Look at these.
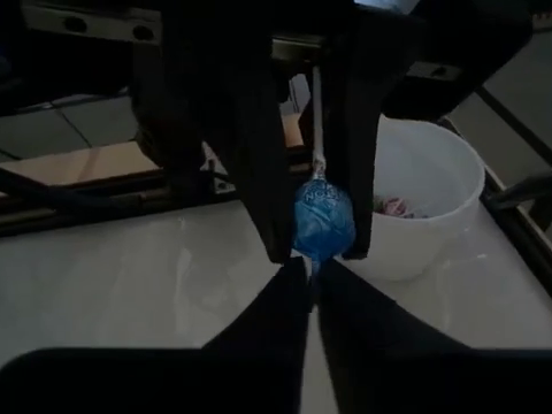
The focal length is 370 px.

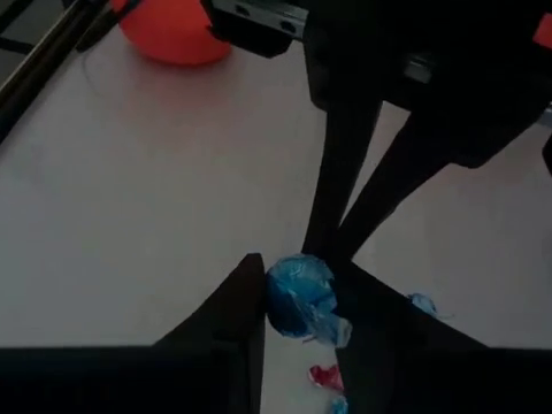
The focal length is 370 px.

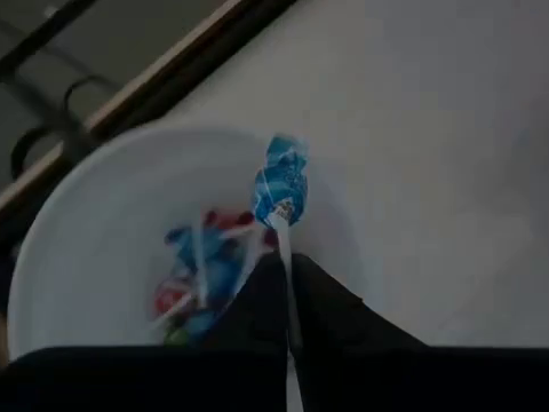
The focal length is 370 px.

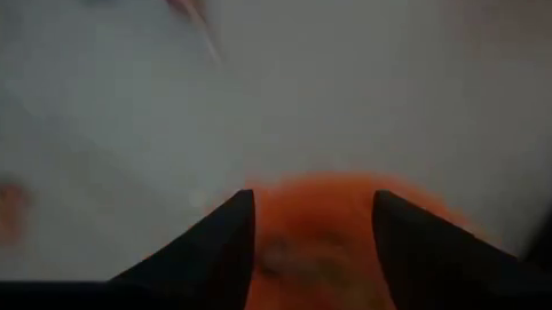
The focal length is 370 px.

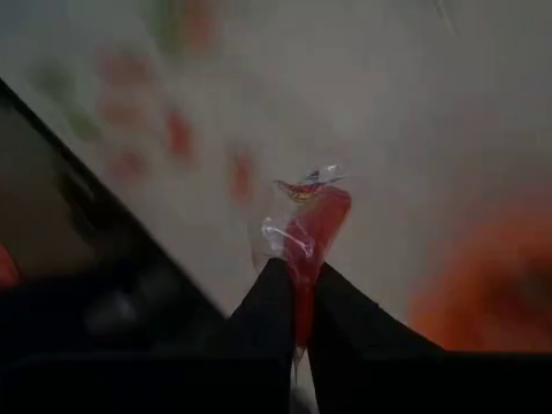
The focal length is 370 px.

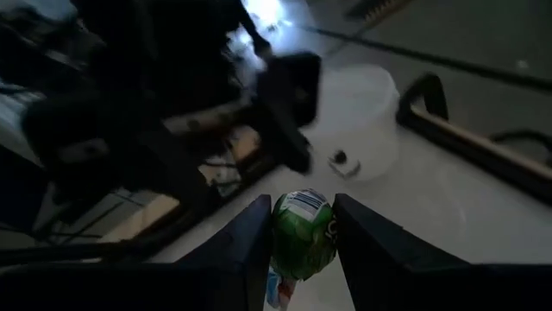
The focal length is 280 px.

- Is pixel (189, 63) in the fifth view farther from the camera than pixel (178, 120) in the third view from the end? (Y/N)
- Y
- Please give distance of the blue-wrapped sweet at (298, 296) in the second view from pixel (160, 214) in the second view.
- approx. 28 centimeters
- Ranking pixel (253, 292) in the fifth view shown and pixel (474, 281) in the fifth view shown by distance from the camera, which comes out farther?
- pixel (474, 281) in the fifth view shown
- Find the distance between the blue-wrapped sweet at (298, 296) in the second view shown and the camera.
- approx. 9 centimeters
